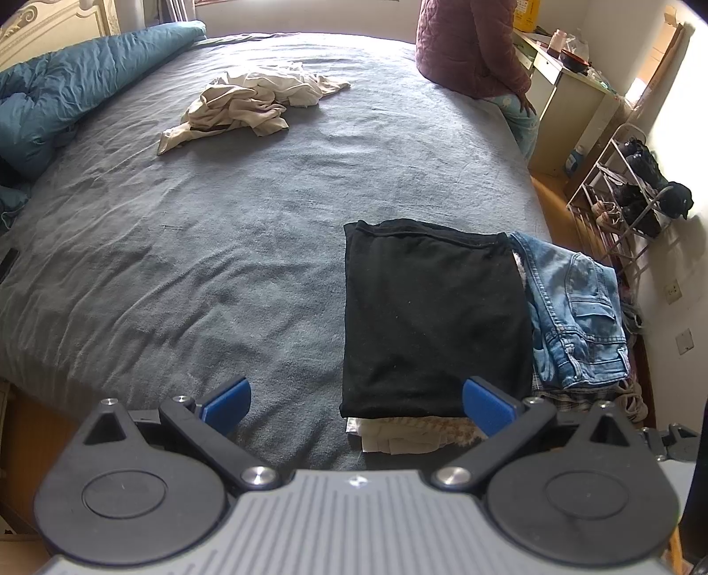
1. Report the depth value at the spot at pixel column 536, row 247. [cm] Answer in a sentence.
The camera is separated from the spot at pixel column 536, row 247 by 46.9 cm.
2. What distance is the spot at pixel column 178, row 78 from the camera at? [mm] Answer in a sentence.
The spot at pixel column 178, row 78 lies at roughly 927 mm from the camera.
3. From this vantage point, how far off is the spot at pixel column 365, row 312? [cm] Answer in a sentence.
From where the picture was taken, the spot at pixel column 365, row 312 is about 38.0 cm away.
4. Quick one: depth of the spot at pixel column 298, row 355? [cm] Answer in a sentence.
Seen from the camera, the spot at pixel column 298, row 355 lies at a depth of 49.3 cm.
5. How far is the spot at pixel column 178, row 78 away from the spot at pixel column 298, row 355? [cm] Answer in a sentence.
Measured point to point, the spot at pixel column 178, row 78 and the spot at pixel column 298, row 355 are 121.3 cm apart.
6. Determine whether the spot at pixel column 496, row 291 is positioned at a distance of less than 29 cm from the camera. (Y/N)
N
